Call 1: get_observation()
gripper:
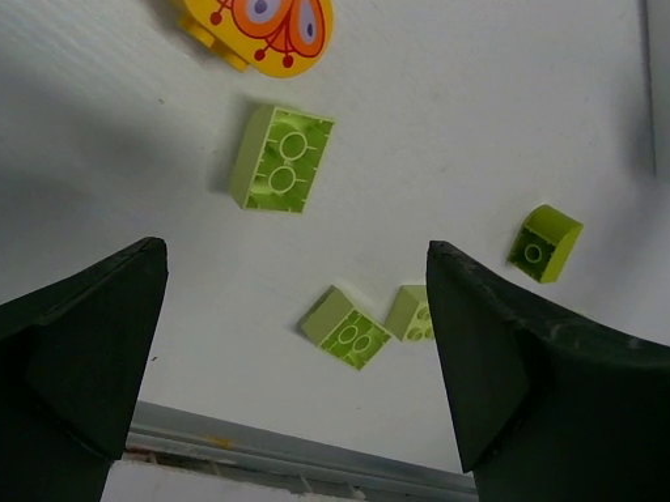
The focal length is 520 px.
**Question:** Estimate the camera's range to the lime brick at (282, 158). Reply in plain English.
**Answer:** In this image, the depth of the lime brick at (282, 158) is roughly 0.224 metres.

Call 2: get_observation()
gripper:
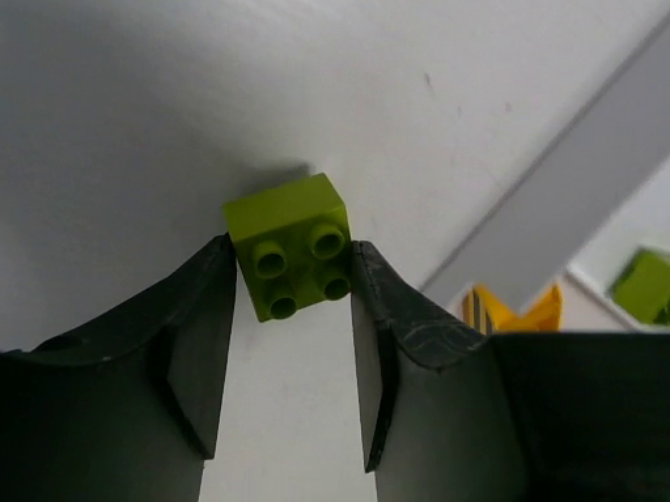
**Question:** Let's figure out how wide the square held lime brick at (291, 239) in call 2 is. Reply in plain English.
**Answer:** Measured across, the square held lime brick at (291, 239) in call 2 comes to 0.030 metres.

